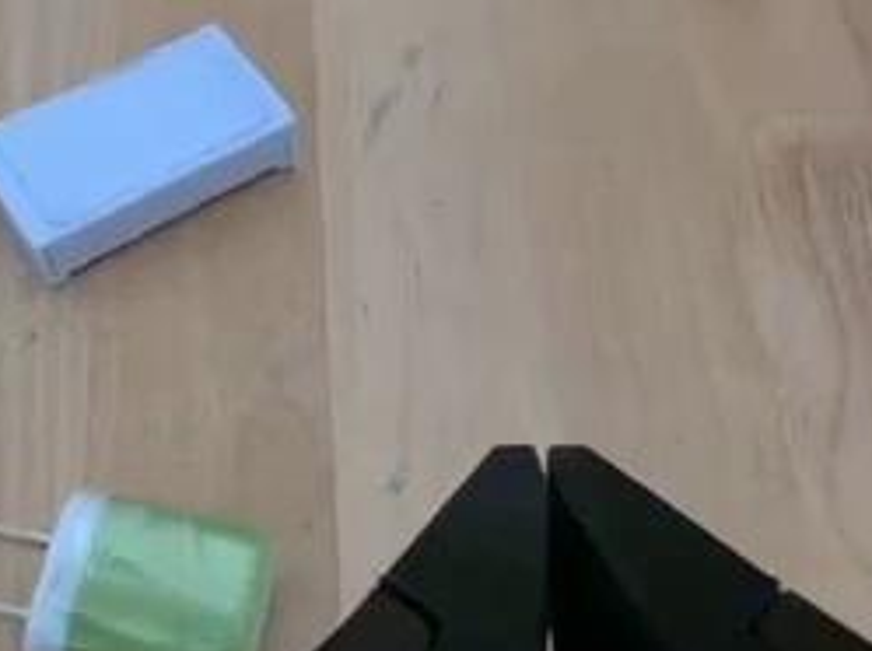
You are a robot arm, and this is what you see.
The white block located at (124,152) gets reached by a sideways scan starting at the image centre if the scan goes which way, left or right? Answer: left
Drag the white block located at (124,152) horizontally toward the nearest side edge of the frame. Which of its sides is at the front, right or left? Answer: left
